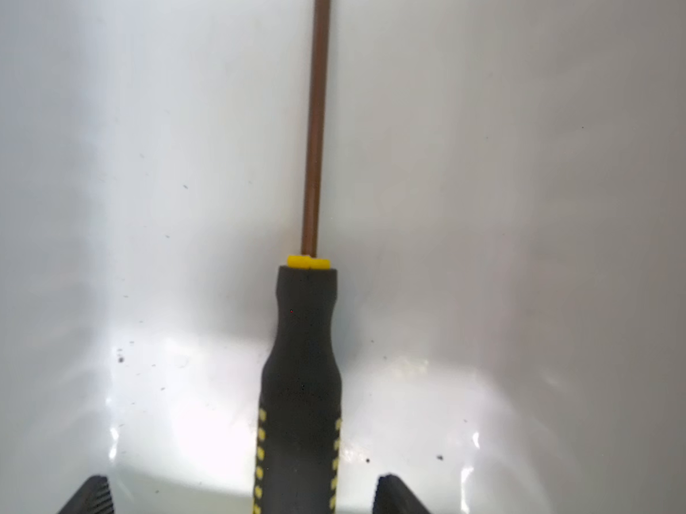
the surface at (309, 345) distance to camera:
11.5 cm
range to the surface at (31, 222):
10.0 cm
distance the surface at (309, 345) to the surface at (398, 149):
6.4 cm
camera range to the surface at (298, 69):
12.5 cm
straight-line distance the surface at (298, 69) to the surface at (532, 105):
6.8 cm
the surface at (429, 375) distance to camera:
14.0 cm
